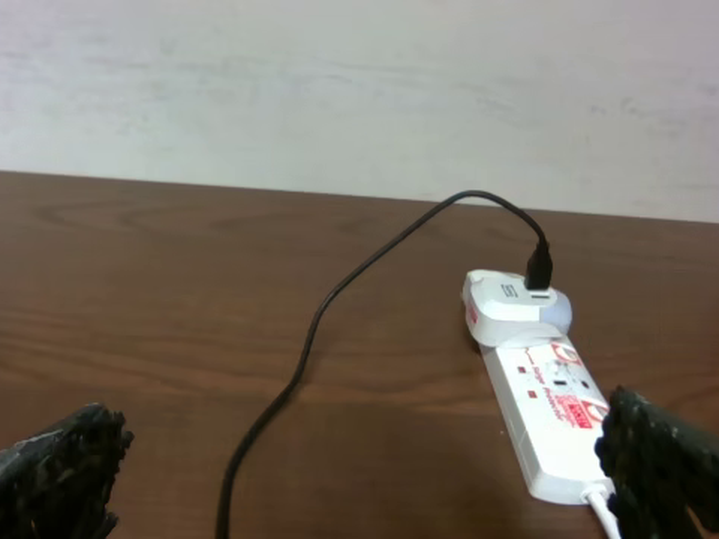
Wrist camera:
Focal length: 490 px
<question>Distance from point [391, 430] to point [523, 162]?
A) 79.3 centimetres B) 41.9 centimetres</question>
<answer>B)</answer>
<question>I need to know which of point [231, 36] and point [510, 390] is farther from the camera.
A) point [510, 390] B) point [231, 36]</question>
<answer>B)</answer>
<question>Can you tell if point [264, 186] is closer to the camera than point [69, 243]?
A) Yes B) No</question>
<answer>B)</answer>
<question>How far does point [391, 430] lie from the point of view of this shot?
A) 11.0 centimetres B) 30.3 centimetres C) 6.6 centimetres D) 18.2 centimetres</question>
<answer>B)</answer>
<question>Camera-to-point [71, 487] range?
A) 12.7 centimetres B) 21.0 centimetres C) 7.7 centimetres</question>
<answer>C)</answer>
